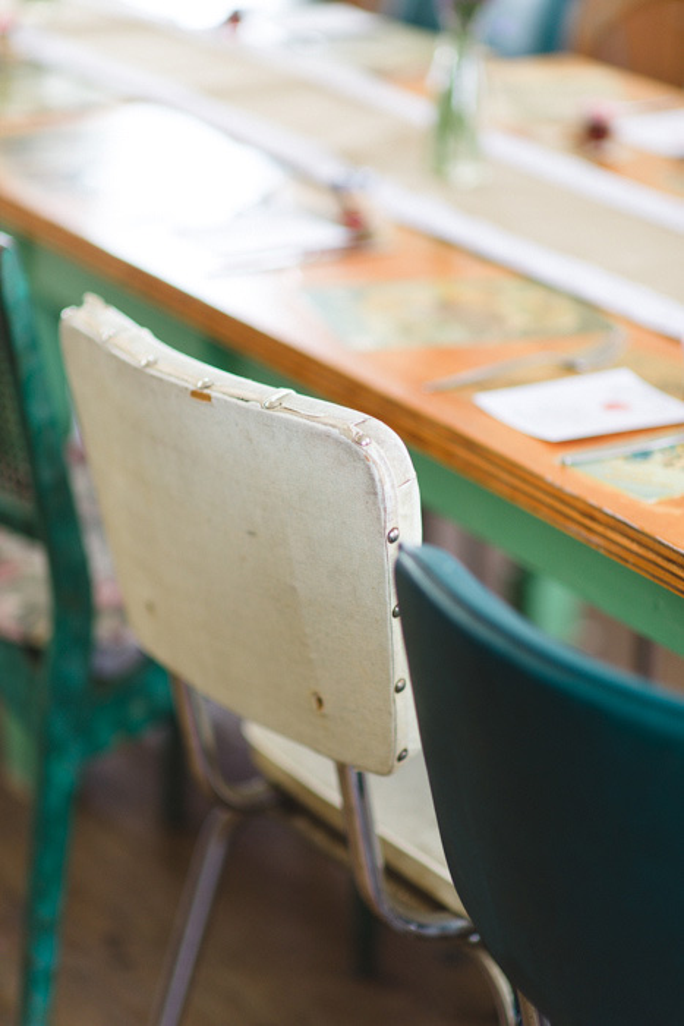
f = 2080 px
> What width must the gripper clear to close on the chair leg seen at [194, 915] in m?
0.03
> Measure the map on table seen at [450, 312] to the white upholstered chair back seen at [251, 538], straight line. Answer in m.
0.51
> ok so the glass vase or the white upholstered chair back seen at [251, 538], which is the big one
white upholstered chair back
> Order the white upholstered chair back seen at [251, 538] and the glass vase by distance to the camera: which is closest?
white upholstered chair back
